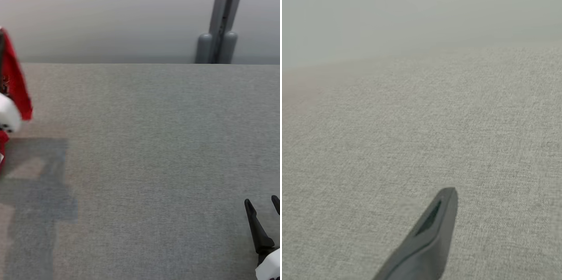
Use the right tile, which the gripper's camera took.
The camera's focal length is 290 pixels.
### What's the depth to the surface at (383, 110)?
About 291 millimetres

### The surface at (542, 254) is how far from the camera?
About 125 millimetres

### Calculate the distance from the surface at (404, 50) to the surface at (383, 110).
About 505 millimetres

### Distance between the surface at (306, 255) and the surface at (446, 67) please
About 221 millimetres

